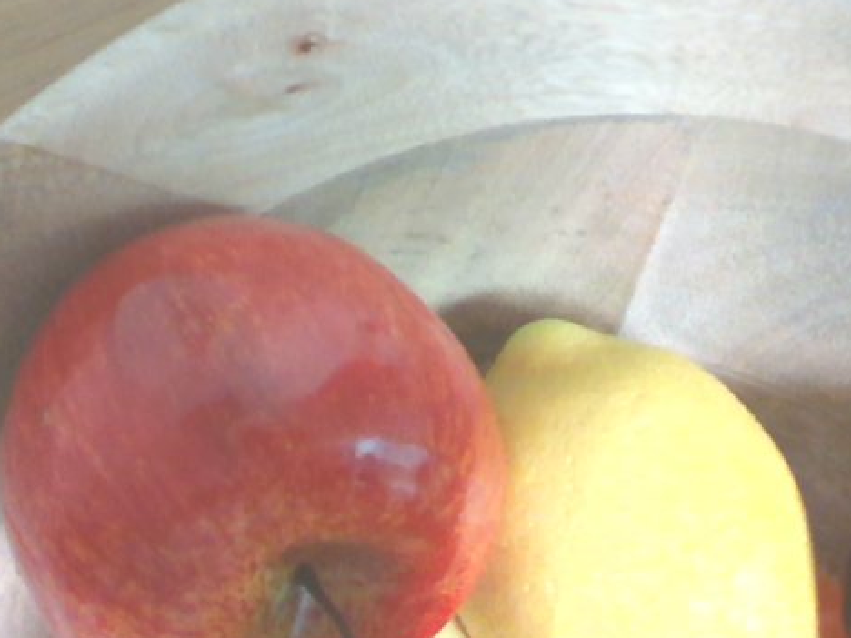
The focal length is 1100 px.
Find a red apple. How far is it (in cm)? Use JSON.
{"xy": [251, 455], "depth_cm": 14.4}
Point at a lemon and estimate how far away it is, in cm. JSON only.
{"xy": [648, 586], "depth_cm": 17.4}
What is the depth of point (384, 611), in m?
0.161
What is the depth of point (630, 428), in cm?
18.2
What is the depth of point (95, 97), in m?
0.166
